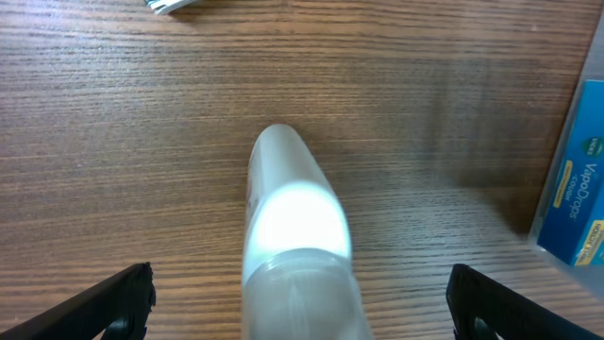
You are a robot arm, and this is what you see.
[INFO] viewer distance to point <326, 110>: 16.9 centimeters
[INFO] est. distance point <562, 86> to point <457, 272>: 16.8 centimeters
[INFO] spatial distance point <109, 214> to point <254, 93>: 10.6 centimeters
[INFO] depth at point <562, 86>: 18.5 centimeters
[INFO] point <109, 214> distance from lens: 17.1 centimeters
[INFO] depth of point <254, 93>: 16.1 centimeters
[INFO] point <281, 190> distance from lens: 8.1 centimeters
